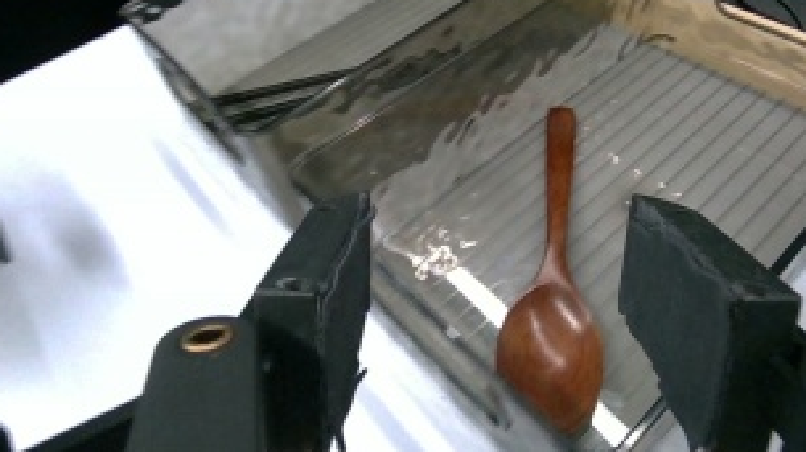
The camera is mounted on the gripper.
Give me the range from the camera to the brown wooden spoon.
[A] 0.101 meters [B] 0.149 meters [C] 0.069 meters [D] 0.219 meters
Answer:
D
